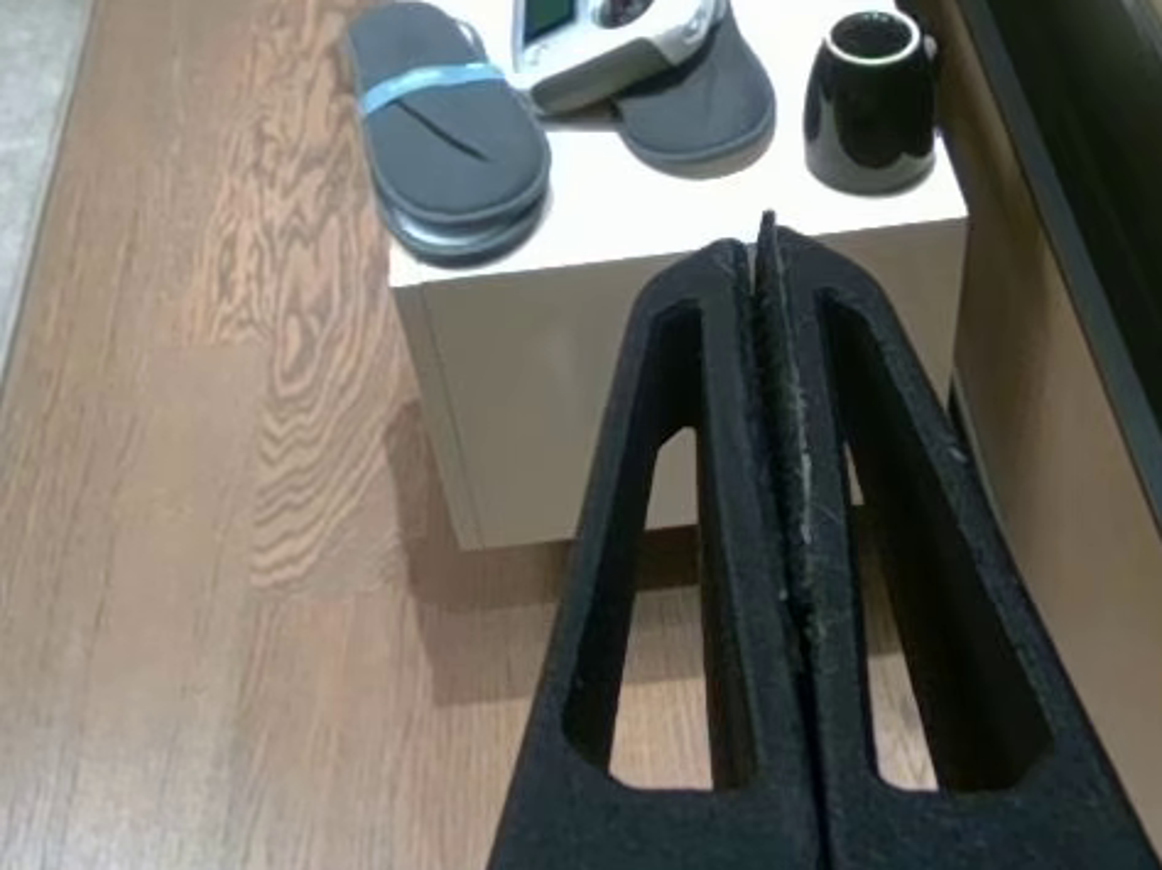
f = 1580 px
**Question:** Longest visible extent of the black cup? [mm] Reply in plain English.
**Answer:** Roughly 118 millimeters at its longest.

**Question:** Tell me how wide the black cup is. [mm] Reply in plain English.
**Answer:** Something like 84 millimeters.

